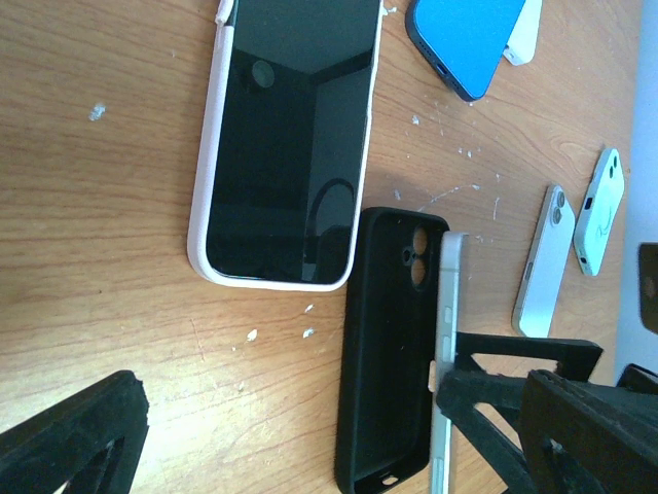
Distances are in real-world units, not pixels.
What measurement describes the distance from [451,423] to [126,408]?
0.132 meters

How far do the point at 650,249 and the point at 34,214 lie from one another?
0.676ft

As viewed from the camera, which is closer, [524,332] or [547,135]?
[524,332]

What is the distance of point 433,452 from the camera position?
0.169 meters

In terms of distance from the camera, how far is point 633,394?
14.1cm

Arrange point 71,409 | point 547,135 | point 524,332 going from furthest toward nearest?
1. point 547,135
2. point 524,332
3. point 71,409

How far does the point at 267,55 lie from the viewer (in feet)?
0.490

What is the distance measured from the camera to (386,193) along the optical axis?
0.718ft

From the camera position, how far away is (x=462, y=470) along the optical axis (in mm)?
298

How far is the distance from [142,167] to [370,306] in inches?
4.97

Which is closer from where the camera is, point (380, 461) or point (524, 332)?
point (380, 461)

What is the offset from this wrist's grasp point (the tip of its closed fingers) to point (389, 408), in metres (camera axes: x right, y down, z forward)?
(0.035, 0.056, 0.132)

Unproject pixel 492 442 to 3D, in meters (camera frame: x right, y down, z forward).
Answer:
(0.063, 0.073, 0.151)

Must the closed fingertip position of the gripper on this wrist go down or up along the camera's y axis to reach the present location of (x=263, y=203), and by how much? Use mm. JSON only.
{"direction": "up", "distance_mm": 52}

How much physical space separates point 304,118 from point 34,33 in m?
0.090

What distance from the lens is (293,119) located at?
0.159m

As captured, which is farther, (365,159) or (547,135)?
(547,135)

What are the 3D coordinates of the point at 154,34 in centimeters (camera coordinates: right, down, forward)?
(-5.7, -7.1, 13.3)

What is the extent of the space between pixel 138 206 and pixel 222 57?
59mm

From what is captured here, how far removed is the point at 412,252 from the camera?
0.767ft

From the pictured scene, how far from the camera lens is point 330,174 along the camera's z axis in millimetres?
174

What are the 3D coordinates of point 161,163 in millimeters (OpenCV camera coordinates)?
(-56, -29, 137)

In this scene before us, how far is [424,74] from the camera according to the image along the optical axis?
235mm

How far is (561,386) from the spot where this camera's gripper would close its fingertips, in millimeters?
49

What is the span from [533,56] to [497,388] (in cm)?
27.4

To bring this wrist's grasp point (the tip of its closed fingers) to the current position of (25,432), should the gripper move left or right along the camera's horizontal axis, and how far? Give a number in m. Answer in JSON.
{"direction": "left", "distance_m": 0.049}

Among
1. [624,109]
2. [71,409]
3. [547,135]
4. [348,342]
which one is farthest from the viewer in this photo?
[624,109]
